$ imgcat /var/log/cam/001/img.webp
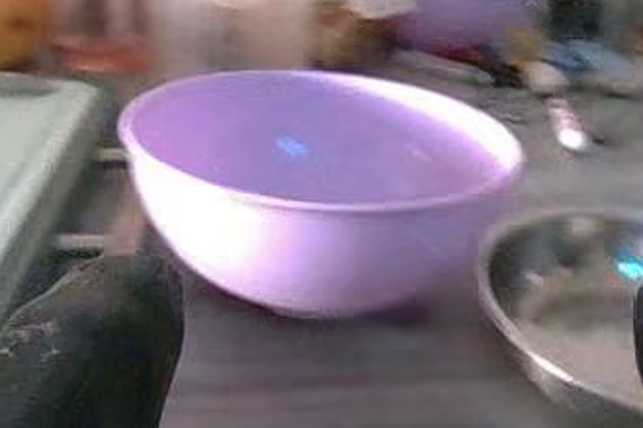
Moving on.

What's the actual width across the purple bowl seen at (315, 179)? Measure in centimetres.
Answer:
11.6
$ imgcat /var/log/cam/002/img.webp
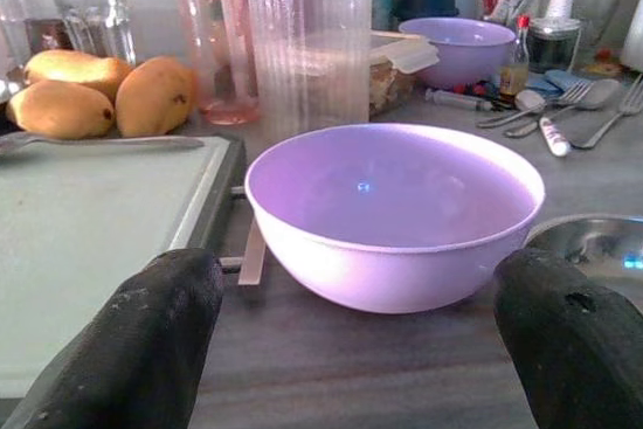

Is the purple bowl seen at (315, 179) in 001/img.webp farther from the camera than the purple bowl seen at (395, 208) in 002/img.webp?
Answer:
Yes.
